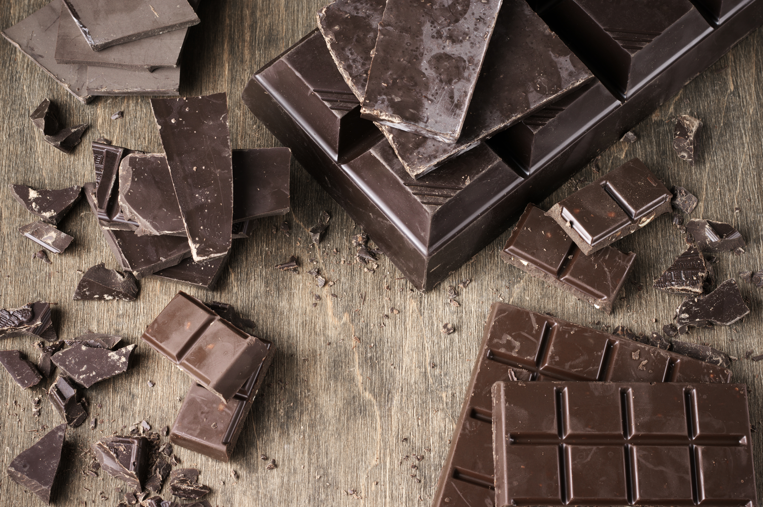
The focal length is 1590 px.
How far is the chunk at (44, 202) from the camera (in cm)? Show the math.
Opposite edges: (9, 189), (81, 191)
True size: about 2.5 cm
Apparent size = sqrt((81 - 9)^2 + (191 - 189)^2) = 72 px
Depth = focal length * true size / apparent size = 1590 * 2.5 / 72 = 55.2 cm
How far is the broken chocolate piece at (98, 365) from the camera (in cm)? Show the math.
Opposite edges: (51, 359), (128, 360)
True size: about 2.6 cm
Apparent size = sqrt((128 - 51)^2 + (360 - 359)^2) = 77 px
Depth = focal length * true size / apparent size = 1590 * 2.6 / 77 = 53.7 cm
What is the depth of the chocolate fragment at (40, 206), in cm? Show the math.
Opposite edges: (9, 188), (81, 190)
True size: about 2.5 cm
Apparent size = sqrt((81 - 9)^2 + (190 - 188)^2) = 72 px
Depth = focal length * true size / apparent size = 1590 * 2.5 / 72 = 55.2 cm
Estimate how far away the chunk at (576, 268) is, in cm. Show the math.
Opposite edges: (513, 231), (623, 284)
True size: about 4.2 cm
Apparent size = sqrt((623 - 513)^2 + (284 - 231)^2) = 122 px
Depth = focal length * true size / apparent size = 1590 * 4.2 / 122 = 54.7 cm
